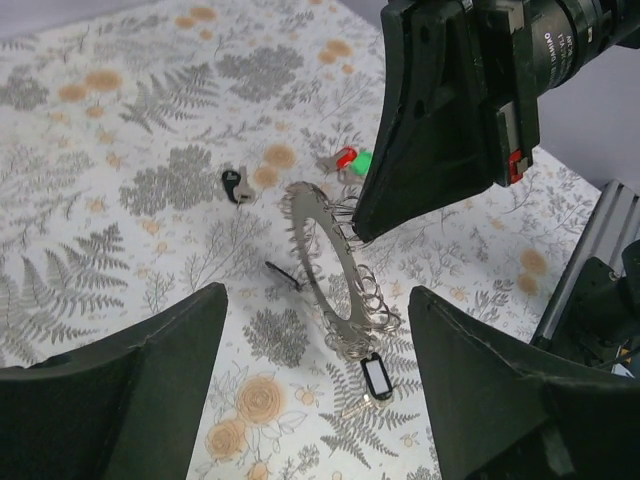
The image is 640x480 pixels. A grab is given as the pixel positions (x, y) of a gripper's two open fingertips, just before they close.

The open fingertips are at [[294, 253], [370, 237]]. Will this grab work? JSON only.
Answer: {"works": true}

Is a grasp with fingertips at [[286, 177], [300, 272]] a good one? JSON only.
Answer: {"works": false, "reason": "misses"}

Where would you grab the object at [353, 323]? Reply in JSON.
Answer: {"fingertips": [[329, 278], [385, 228]]}

